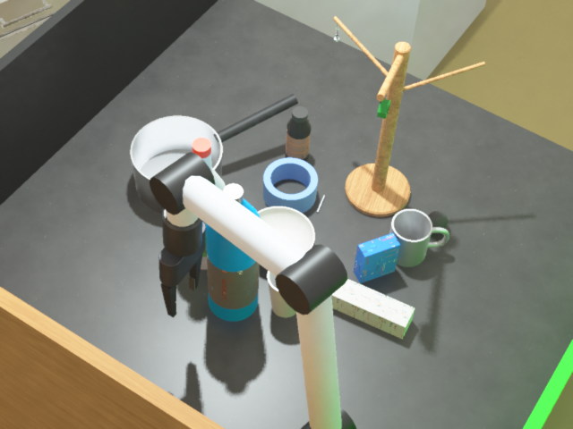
[request] Work out how far the ball located at (439,219) is from the camera's viewpoint. Tell me briefly.
[reply] Roughly 1.91 m.
[request] Calculate the distance from the box located at (376,257) to pixel (288,308). Tell me briefly.
[reply] Just about 0.18 m.
[request] Please estimate how far the ball located at (439,219) lies from the bottle located at (298,135). Answer in a sentence.
[reply] The distance is about 0.31 m.
[request] the mug located at (414,230) further than 2.6 m from cam
Yes or no?
[reply] no
[request] depth from camera for the bottle located at (298,135)
Answer in a sentence.
[reply] The depth is 1.96 m.
[request] How far does pixel (296,212) lie from the point of view of this shot? Tell me briefly.
[reply] 1.91 m, roughly.
[request] Depth estimate for the box located at (376,257), please. Tell me briefly.
[reply] 1.82 m from the camera.
[request] Work out how far pixel (367,318) is from the camera's viewpoint. Answer in a sentence.
[reply] I'd say 1.80 m.
